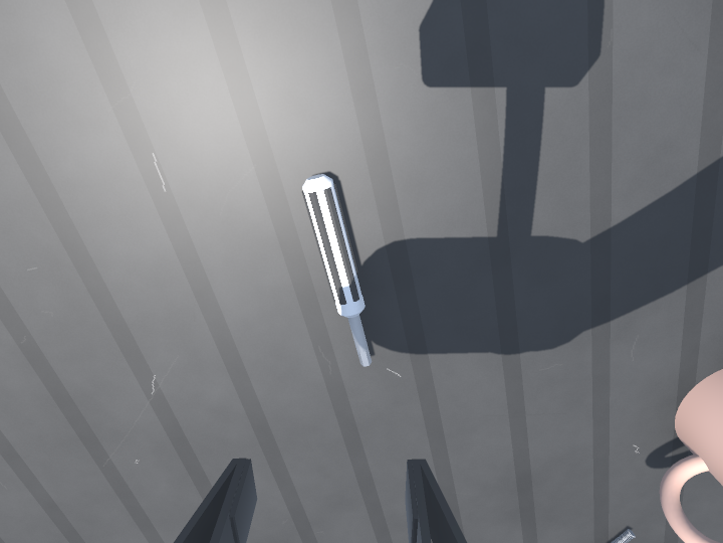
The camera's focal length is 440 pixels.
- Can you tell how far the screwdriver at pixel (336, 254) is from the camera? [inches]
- 8.1 in.
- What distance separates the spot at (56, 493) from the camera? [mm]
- 281 mm.
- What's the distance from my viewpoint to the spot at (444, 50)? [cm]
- 18.4 cm.
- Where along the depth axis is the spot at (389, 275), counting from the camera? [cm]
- 22.6 cm.
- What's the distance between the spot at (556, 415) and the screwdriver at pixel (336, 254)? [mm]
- 176 mm.
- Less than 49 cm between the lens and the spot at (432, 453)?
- Yes.
